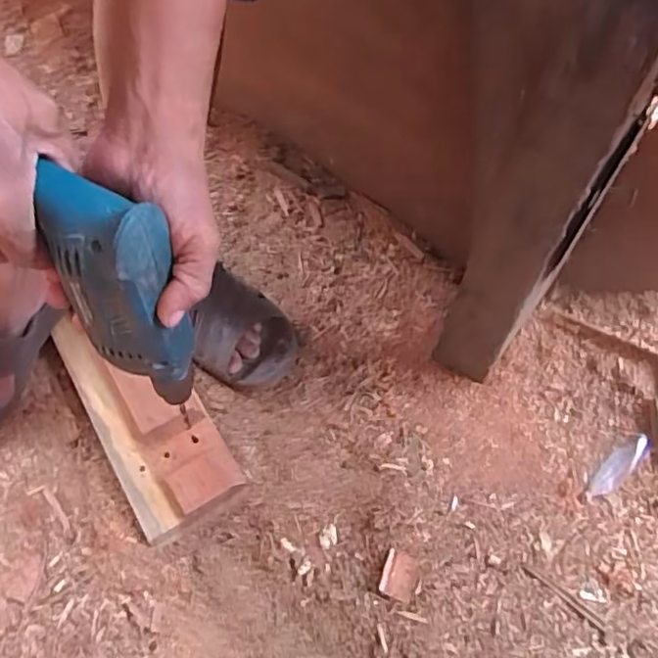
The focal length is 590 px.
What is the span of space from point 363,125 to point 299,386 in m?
0.362

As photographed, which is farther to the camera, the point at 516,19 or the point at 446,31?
the point at 446,31

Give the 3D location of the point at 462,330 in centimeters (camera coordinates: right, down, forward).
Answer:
(13.6, 0.1, 59.6)

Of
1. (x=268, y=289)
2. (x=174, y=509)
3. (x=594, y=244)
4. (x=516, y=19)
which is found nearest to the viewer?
(x=516, y=19)

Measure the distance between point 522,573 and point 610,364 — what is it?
0.774 ft

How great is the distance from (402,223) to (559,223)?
0.320 meters

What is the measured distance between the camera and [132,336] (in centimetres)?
38.8

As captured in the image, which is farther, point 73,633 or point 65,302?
point 73,633

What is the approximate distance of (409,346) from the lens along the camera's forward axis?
0.686m

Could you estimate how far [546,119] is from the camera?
0.430 m

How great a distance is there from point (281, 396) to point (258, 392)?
0.086 feet

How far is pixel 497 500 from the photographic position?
1.889 feet

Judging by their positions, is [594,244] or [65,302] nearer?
[65,302]

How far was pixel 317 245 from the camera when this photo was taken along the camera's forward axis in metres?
0.779

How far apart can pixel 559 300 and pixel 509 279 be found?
0.568 feet

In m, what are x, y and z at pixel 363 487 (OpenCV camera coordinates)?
(0.035, 0.160, 0.593)

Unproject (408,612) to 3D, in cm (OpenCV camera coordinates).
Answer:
(7.0, 24.7, 51.3)

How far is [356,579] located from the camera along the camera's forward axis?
537 millimetres

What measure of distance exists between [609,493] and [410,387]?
22.1 centimetres

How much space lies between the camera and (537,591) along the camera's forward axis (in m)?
0.525

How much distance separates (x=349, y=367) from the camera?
674 millimetres

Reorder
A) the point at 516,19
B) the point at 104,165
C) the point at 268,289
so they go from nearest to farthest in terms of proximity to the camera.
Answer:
1. the point at 104,165
2. the point at 516,19
3. the point at 268,289

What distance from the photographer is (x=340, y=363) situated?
26.75 inches
